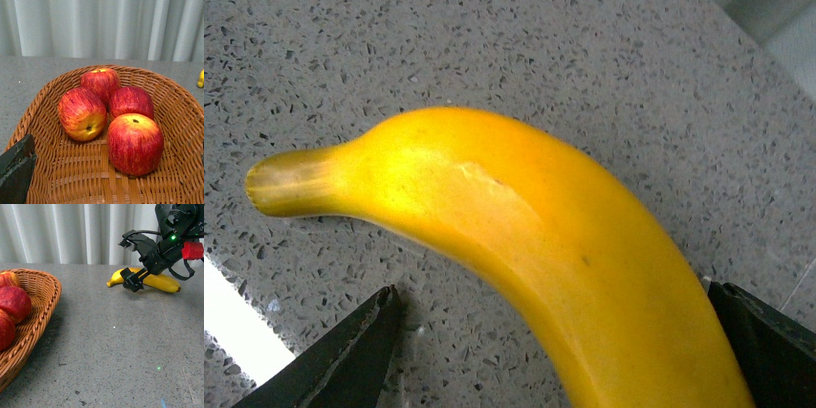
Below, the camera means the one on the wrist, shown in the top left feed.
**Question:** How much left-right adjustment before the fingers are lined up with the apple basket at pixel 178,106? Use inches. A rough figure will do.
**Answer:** Right by 5in

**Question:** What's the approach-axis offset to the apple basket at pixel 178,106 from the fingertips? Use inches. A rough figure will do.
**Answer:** 7in

